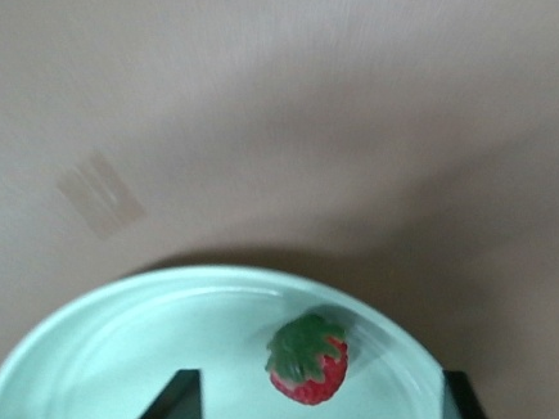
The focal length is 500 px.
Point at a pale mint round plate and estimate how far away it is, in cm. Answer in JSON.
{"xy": [85, 374], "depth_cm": 19.9}
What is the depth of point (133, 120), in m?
0.18
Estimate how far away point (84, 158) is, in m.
0.19
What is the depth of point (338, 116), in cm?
18.1
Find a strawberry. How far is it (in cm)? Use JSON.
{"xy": [307, 348], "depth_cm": 17.9}
